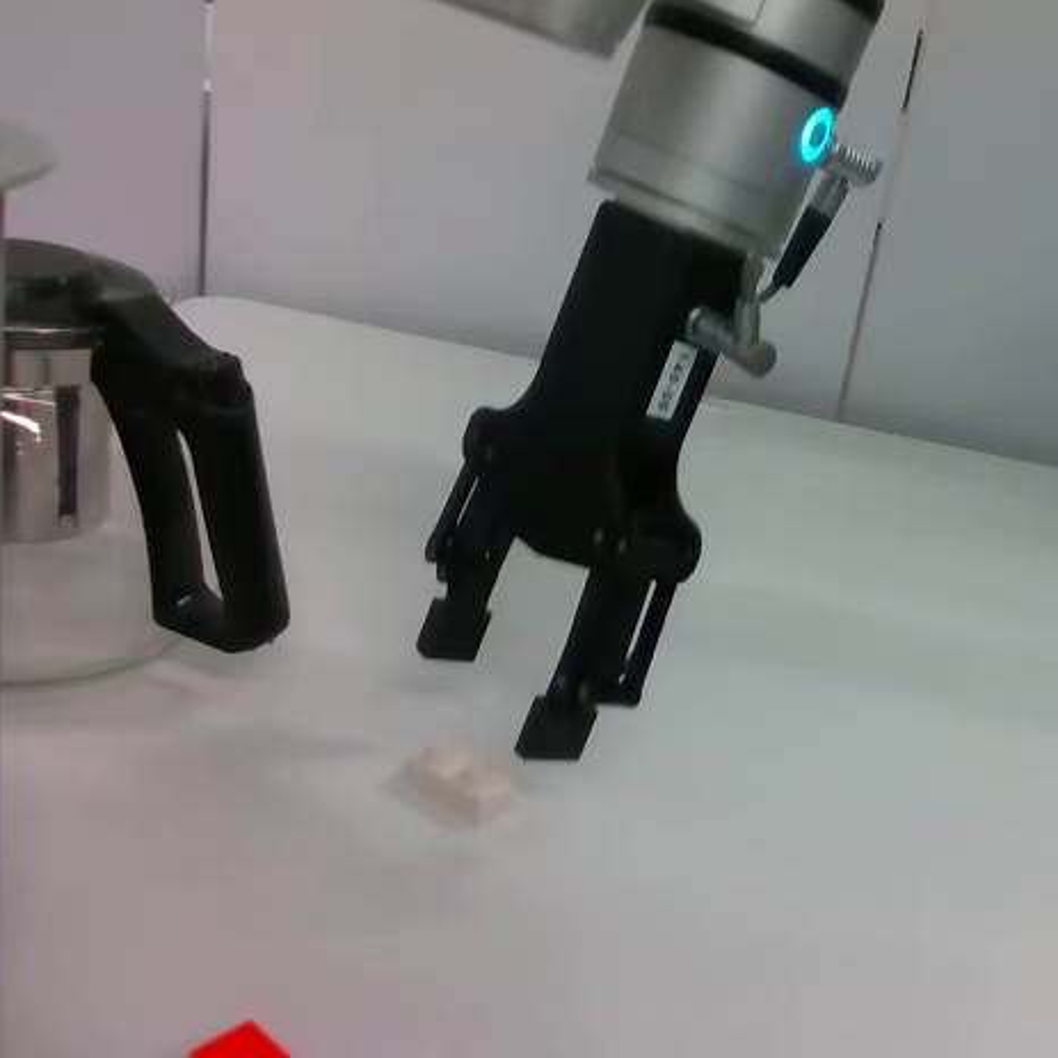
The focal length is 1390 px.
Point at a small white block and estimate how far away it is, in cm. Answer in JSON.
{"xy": [446, 773], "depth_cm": 42.9}
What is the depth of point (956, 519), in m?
0.700
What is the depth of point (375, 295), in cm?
84.2
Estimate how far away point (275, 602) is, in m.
0.432
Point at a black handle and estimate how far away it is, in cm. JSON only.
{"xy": [167, 385], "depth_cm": 40.1}
